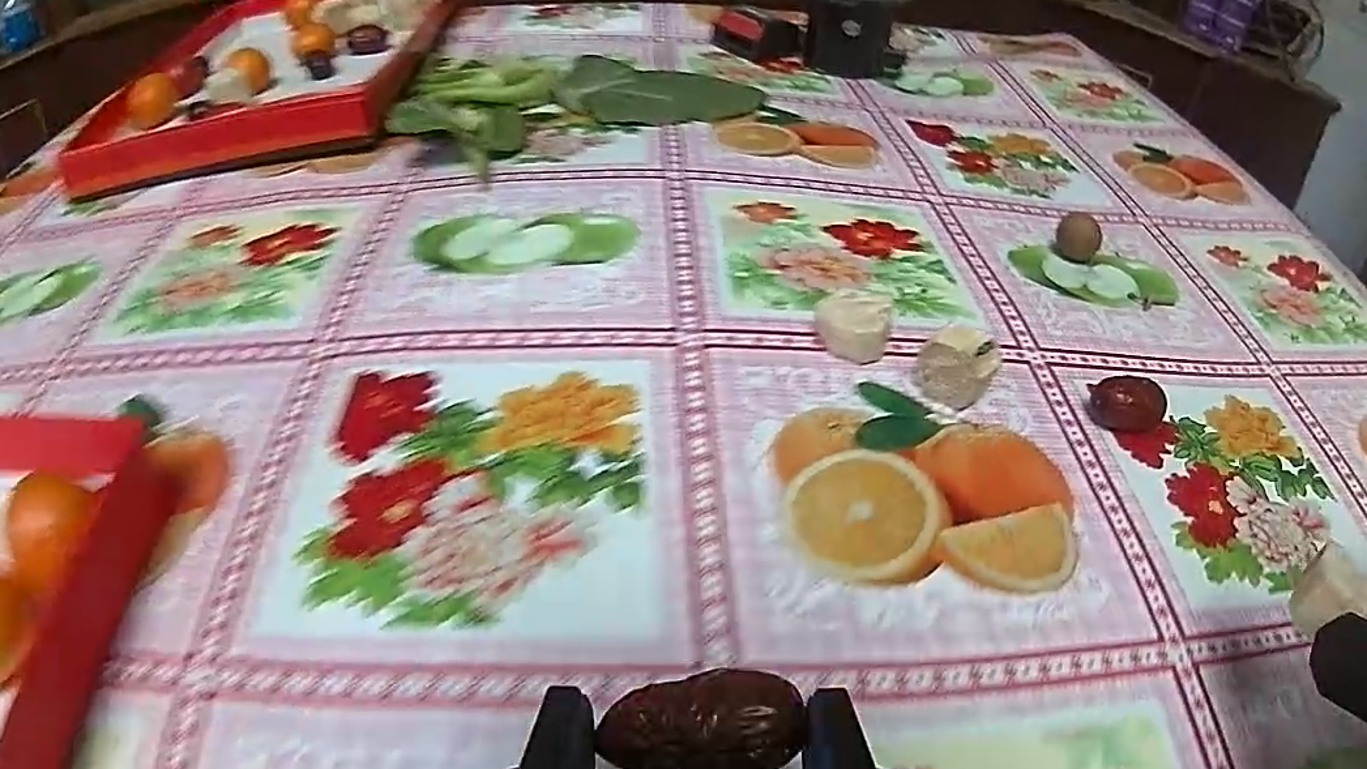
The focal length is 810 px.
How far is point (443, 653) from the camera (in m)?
0.160
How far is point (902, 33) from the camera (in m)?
0.509
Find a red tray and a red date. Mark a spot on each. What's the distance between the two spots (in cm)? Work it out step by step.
Red tray: pixel (52, 663), depth ≈ 12.3 cm
Red date: pixel (703, 729), depth ≈ 10.8 cm
Gap in the image plane ≈ 13.2 cm
Depth gap = 12.3 - 10.8 = 1.5 cm
Straight-line distance = √(gap in the image plane² + depth gap²) = √(13.2² + 1.5²) = 13.3 cm
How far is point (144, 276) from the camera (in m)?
0.256
